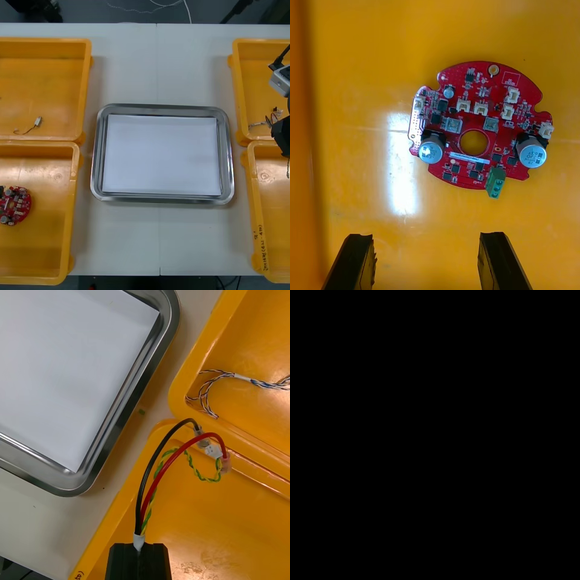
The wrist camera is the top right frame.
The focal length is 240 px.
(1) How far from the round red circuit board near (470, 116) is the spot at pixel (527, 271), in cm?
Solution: Close to 13.7 cm.
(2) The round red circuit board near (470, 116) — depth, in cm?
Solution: Roughly 15.4 cm from the viewpoint.
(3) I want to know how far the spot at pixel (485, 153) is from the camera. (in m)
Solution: 0.165 m or so.
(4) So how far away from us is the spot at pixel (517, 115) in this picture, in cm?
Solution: I'd estimate 15.0 cm.
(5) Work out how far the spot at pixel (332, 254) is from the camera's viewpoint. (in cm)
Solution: It's about 21.3 cm away.
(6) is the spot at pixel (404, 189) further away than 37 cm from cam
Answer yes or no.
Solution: No.
